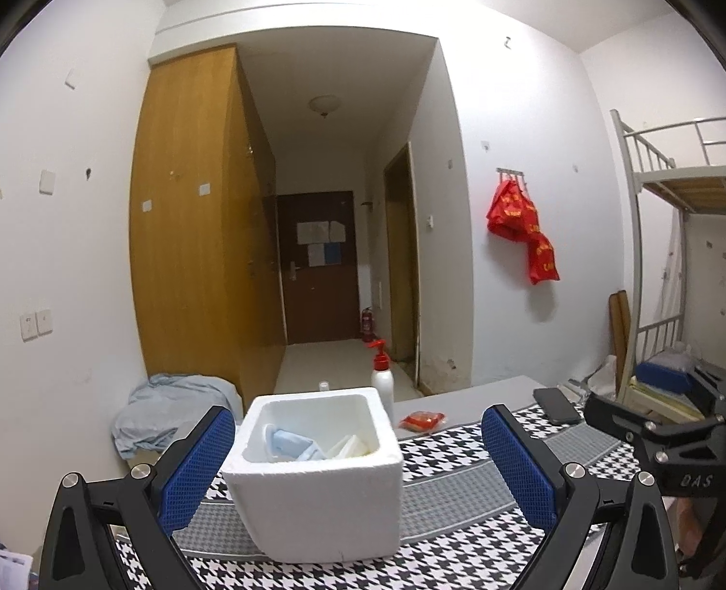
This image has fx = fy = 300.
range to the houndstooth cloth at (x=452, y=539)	27 cm
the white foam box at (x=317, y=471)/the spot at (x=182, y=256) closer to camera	the white foam box at (x=317, y=471)
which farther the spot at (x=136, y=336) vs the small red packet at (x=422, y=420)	the spot at (x=136, y=336)
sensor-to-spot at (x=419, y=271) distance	228 cm
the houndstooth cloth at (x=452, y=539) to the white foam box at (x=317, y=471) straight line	22 cm
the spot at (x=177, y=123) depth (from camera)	124 cm
